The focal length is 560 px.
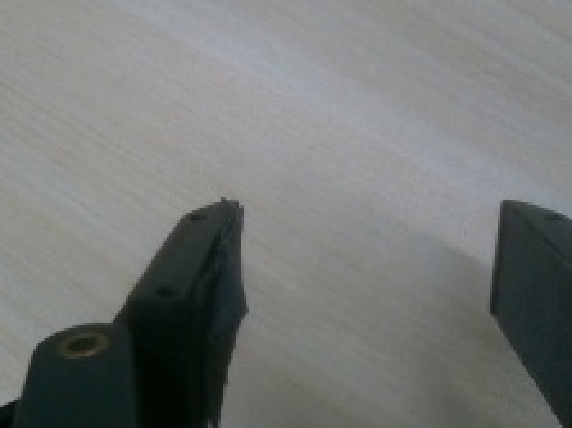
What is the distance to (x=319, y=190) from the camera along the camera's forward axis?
0.133m

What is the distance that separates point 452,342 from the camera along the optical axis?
122 mm

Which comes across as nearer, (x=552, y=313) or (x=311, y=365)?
(x=552, y=313)

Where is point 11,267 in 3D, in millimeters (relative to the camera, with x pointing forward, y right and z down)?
(140, -67, 13)

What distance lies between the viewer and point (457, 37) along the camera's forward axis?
13.6 centimetres

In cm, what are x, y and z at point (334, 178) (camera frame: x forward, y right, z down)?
(13.3, 1.2, -0.9)

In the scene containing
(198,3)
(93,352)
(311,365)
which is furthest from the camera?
(198,3)

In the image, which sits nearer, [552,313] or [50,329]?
[552,313]

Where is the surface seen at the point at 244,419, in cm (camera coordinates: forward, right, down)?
(12.5, -0.9, 4.6)

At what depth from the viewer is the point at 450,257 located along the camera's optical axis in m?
0.126

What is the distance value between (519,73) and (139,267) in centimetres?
10.3

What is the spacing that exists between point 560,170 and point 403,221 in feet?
0.126

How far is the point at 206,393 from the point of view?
0.074m

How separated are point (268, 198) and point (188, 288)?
0.065 metres

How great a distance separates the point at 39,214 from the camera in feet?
0.464

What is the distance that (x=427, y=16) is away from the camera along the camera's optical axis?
138mm

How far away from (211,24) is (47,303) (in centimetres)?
8.1

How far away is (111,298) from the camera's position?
135 mm

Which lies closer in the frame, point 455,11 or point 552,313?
point 552,313

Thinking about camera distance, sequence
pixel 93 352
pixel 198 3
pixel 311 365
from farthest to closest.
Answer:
1. pixel 198 3
2. pixel 311 365
3. pixel 93 352

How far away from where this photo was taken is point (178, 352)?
0.230 ft

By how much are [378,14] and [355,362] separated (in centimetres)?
8.6
